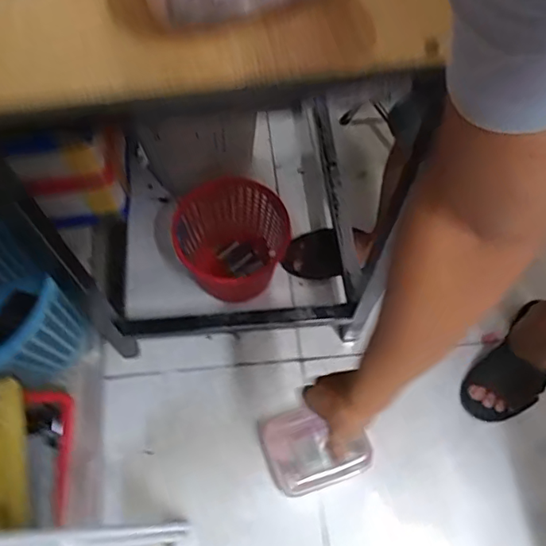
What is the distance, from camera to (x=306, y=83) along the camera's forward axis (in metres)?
0.40

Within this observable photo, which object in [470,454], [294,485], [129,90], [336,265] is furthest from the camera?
[336,265]

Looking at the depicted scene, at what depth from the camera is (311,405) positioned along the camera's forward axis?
626 mm

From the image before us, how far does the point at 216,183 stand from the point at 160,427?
0.45 m

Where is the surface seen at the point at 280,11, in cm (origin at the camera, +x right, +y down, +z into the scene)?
(0.5, -20.2, 40.1)

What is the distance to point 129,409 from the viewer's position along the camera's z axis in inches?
38.42

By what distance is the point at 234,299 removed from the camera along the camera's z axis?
1053 mm

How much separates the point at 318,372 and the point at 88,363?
0.41 m

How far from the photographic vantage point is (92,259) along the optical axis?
3.110ft

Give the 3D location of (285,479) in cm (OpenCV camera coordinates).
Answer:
(1.8, 33.2, 89.8)

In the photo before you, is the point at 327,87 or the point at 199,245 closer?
the point at 327,87

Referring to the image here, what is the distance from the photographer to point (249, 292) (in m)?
1.06

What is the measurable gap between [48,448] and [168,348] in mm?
332

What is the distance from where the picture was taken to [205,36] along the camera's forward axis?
1.274 feet

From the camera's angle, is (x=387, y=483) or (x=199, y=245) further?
(x=199, y=245)

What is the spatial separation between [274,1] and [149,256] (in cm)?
84.4

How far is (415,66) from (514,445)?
803mm

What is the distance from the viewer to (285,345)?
1.05 m

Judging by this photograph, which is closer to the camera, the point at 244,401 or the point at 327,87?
the point at 327,87

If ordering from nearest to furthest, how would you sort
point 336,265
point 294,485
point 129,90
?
1. point 129,90
2. point 294,485
3. point 336,265

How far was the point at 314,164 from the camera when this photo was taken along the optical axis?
118.9 centimetres

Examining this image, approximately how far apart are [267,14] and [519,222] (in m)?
0.23

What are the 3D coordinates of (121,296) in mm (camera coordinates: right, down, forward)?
(-295, 45, 1027)
